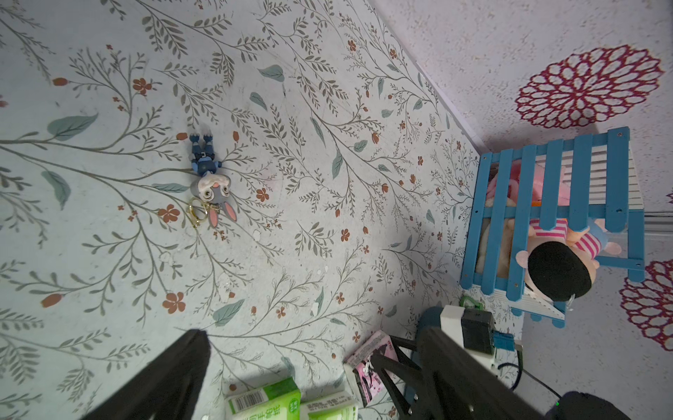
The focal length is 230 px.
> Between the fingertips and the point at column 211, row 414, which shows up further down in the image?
the point at column 211, row 414
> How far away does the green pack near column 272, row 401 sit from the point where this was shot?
23.4 cm
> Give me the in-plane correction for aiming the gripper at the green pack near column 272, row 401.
left by 4.7 cm; down by 17.9 cm
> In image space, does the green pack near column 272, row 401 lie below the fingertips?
yes
